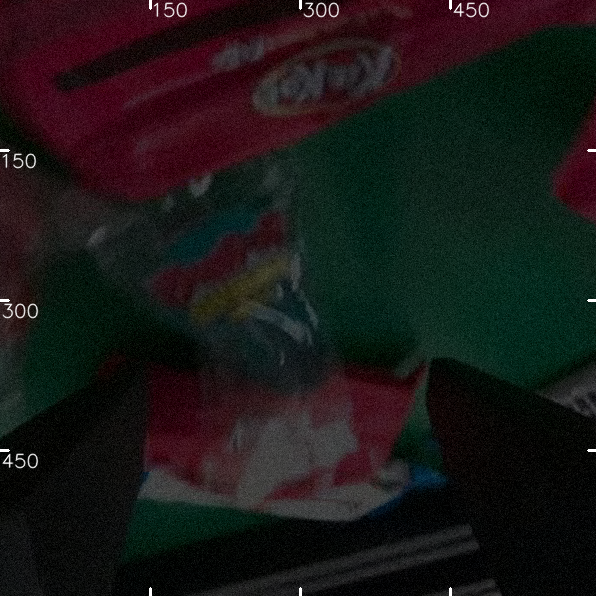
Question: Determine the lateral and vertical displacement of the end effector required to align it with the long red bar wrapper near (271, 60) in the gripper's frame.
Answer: left: 0.7 cm, then up: 5.8 cm

